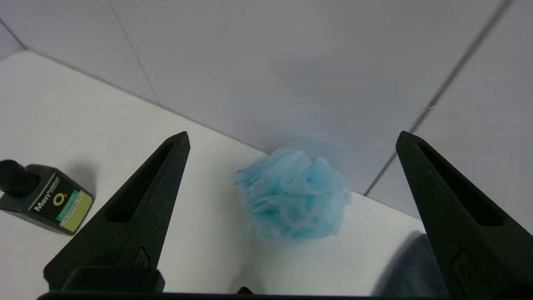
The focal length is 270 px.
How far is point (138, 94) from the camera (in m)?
0.53
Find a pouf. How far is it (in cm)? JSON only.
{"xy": [292, 193], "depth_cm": 35.0}
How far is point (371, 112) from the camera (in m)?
0.30
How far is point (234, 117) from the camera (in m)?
0.44
